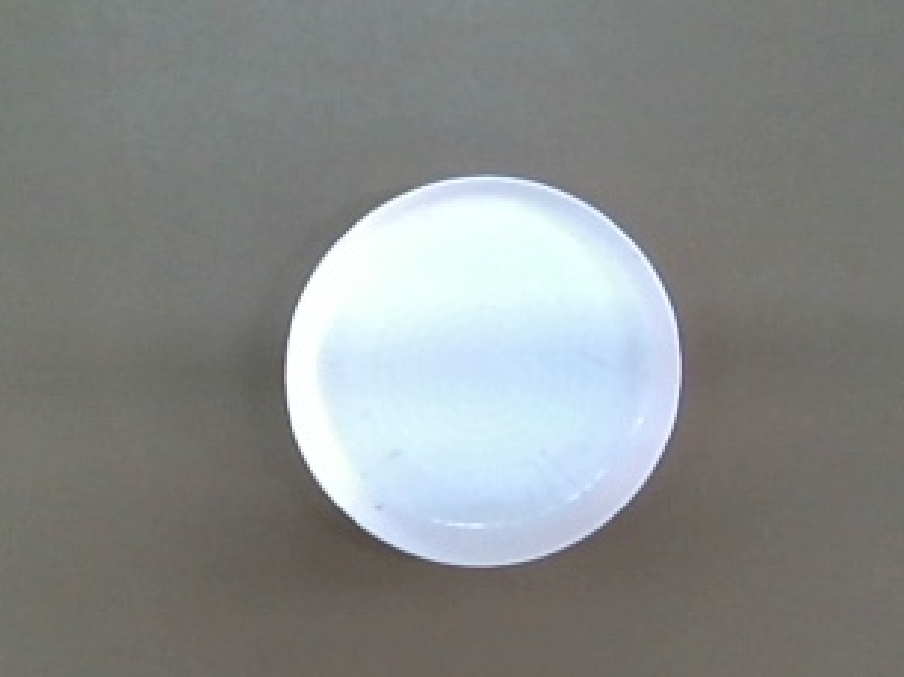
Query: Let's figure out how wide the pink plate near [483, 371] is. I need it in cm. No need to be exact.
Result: Best guess: 19 cm.
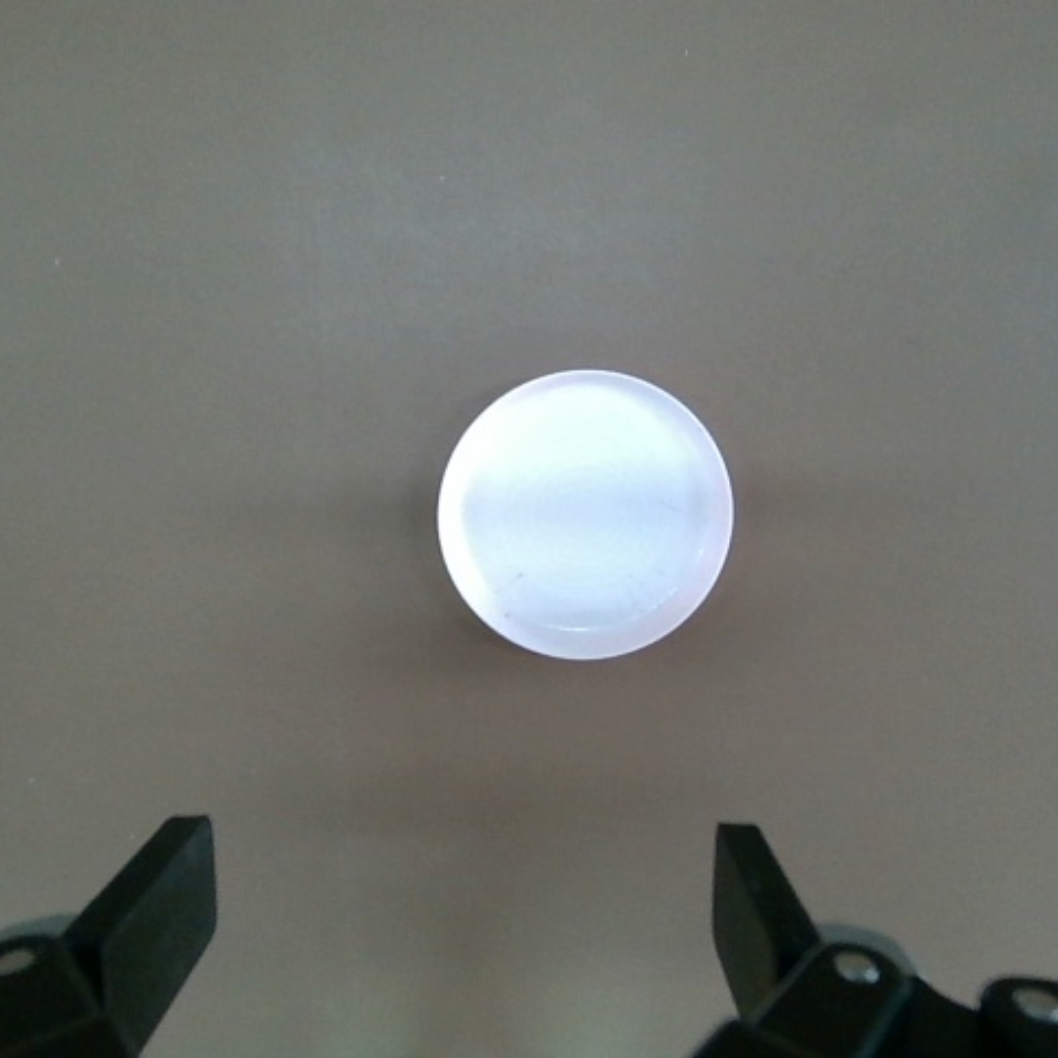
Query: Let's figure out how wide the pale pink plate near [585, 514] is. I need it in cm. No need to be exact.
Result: Best guess: 18 cm.
